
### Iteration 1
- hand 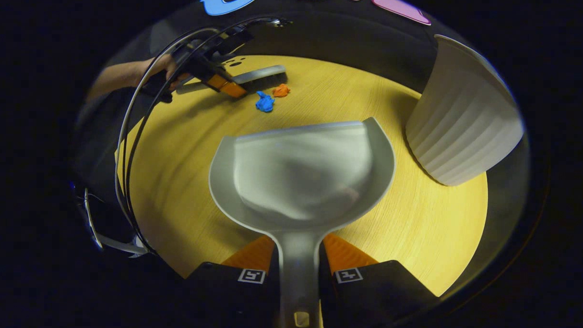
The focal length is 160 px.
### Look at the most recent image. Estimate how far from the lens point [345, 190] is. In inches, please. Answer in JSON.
{"value_in": 6.0}

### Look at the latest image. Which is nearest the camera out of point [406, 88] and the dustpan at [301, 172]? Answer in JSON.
{"value": "dustpan at [301, 172]"}


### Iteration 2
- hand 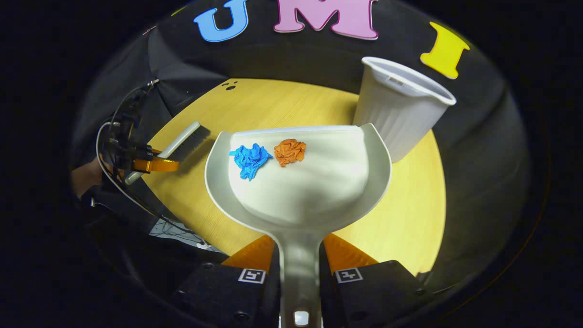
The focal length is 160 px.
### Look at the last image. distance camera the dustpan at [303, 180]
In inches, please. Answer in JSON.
{"value_in": 6.7}

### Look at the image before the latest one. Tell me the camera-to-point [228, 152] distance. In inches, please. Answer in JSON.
{"value_in": 7.5}

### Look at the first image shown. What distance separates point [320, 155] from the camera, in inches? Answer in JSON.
{"value_in": 6.9}

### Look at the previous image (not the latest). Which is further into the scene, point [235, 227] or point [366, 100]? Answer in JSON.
{"value": "point [366, 100]"}

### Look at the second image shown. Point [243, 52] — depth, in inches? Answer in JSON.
{"value_in": 13.3}

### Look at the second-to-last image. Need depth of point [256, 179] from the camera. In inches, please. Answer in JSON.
{"value_in": 6.9}

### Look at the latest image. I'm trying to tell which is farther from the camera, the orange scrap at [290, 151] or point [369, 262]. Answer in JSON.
{"value": "orange scrap at [290, 151]"}

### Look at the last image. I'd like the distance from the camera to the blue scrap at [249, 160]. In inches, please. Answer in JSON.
{"value_in": 7.3}

